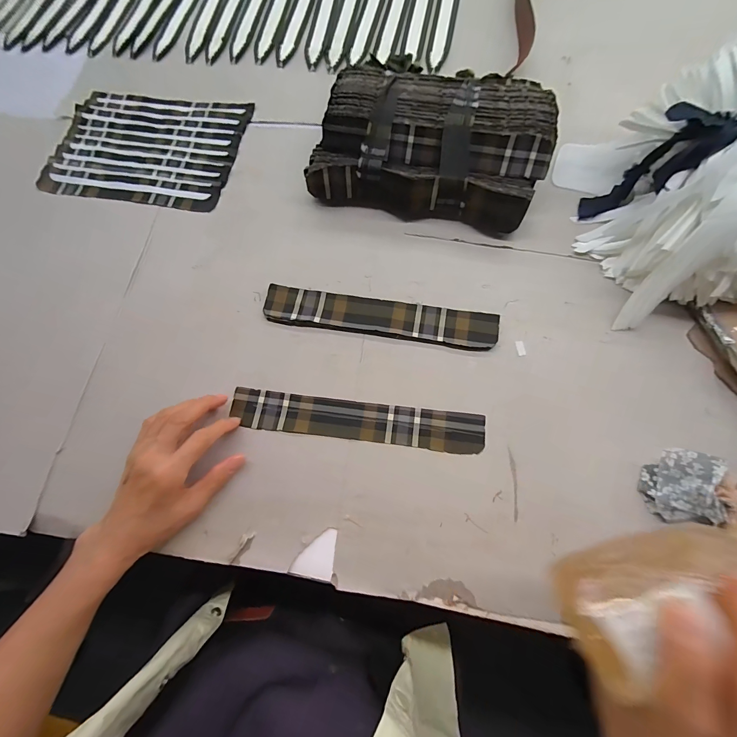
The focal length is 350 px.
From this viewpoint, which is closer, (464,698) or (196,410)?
(196,410)

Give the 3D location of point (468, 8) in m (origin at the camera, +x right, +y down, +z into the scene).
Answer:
(0.162, -0.582, 0.566)

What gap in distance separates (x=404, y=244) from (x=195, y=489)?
1.162 ft

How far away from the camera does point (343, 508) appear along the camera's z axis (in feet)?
1.091

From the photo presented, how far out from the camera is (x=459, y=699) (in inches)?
16.36

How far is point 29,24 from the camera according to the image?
633 millimetres

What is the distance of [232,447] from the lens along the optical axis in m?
0.352

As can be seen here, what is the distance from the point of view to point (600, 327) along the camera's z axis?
1.257ft

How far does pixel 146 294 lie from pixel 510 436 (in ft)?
1.435

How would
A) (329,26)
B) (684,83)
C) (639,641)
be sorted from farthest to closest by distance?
(329,26)
(684,83)
(639,641)

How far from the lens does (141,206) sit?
471 mm

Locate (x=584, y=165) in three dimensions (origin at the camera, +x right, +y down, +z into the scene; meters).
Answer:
(0.276, -0.259, 0.448)

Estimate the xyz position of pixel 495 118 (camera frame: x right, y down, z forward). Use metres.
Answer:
(0.143, -0.282, 0.394)

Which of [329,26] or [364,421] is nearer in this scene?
[364,421]

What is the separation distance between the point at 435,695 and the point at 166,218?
0.663 meters

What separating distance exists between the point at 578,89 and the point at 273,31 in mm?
488

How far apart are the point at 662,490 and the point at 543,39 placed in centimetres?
64.6

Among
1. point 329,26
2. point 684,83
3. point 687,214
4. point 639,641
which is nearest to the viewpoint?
point 639,641

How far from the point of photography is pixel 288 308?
0.404m

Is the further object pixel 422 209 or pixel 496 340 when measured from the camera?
pixel 422 209

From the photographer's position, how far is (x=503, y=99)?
1.327 ft

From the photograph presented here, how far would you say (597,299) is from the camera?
1.294 feet

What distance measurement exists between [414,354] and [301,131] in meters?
0.362
